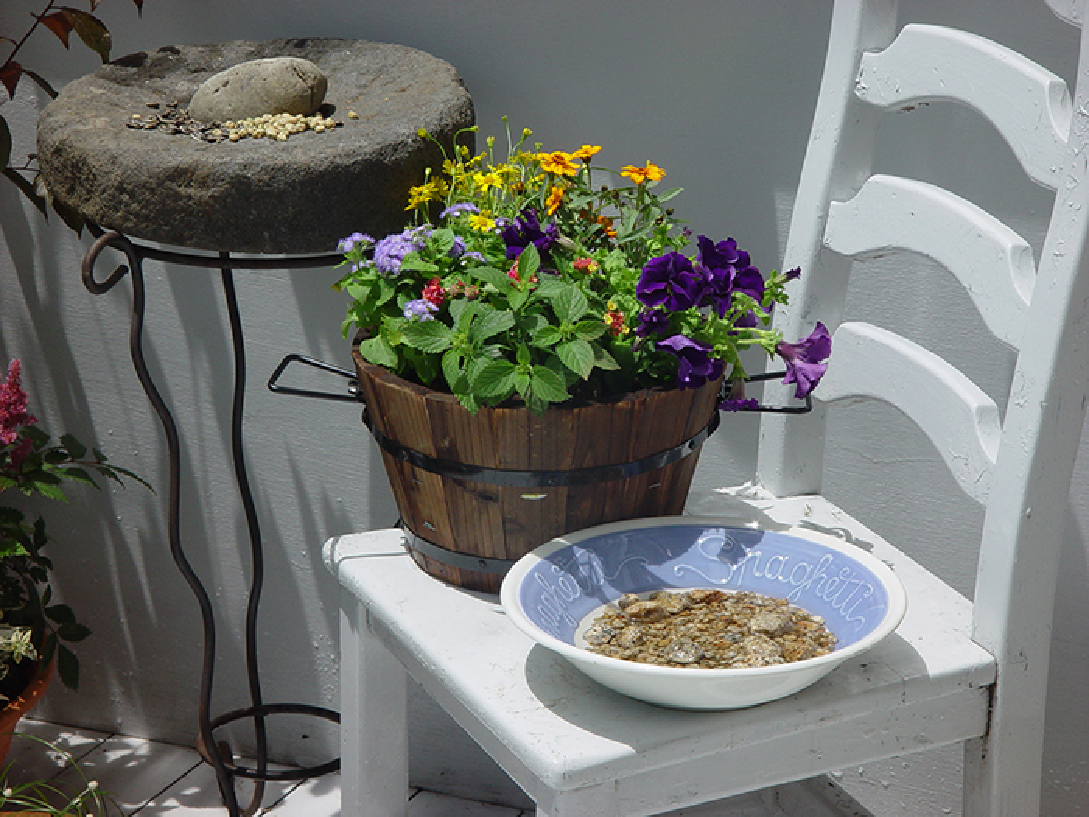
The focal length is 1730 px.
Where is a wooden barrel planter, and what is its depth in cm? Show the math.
Pixel: (528, 469)
Edge pixels: (391, 481), (699, 450)
Apparent size = √((699 − 391)² + (481 − 450)²) = 310 px
Physical size ≈ 22.0 cm
Distance from the camera = focal length × physical size / apparent size = 1730 × 22.0 / 310 = 122.8 cm
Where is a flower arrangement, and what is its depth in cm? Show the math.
Pixel: (560, 288)
Edge pixels: (341, 251), (826, 330)
Apparent size = √((826 − 341)² + (330 − 251)²) = 491 px
Physical size ≈ 35.0 cm
Distance from the camera = focal length × physical size / apparent size = 1730 × 35.0 / 491 = 123.3 cm
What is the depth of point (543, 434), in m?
1.19
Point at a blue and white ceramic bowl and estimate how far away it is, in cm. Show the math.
Pixel: (702, 564)
Edge pixels: (503, 595), (904, 604)
Apparent size = √((904 − 503)² + (604 − 595)²) = 401 px
Physical size ≈ 28.5 cm
Distance from the camera = focal length × physical size / apparent size = 1730 × 28.5 / 401 = 123.0 cm
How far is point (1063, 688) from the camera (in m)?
1.65
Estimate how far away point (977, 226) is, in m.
1.27
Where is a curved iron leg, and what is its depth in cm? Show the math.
Pixel: (178, 539)
Edge pixels: (126, 249), (234, 814)
Apparent size = √((234 − 126)² + (814 − 249)²) = 575 px
Physical size ≈ 52.2 cm
Distance from the camera = focal length × physical size / apparent size = 1730 × 52.2 / 575 = 157.1 cm
